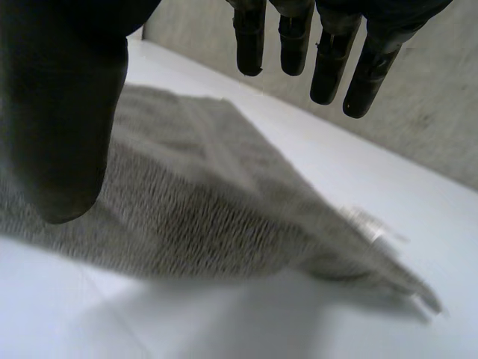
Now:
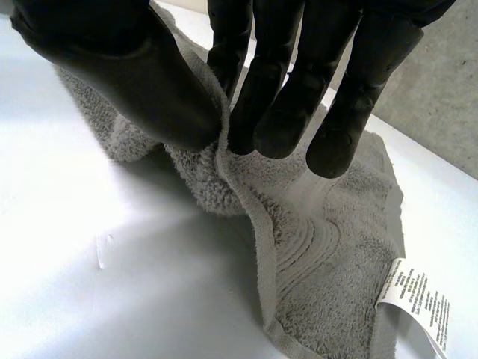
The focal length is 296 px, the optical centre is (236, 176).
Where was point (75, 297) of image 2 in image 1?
out of view
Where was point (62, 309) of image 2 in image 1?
out of view
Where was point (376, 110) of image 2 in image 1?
[315, 110]
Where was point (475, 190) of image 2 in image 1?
[417, 176]
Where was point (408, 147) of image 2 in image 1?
[348, 143]
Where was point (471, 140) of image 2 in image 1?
[407, 127]
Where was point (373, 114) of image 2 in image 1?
[312, 114]
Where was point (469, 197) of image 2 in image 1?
[411, 185]
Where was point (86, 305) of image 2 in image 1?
out of view
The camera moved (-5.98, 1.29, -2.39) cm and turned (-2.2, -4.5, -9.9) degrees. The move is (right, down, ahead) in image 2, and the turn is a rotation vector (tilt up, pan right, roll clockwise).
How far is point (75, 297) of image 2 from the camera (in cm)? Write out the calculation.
Match in image 1: out of view, so can't triangulate
Depth by eye ≈ 12.7 cm
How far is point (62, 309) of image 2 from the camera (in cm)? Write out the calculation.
Match in image 1: out of view, so can't triangulate
Depth by eye ≈ 12.2 cm
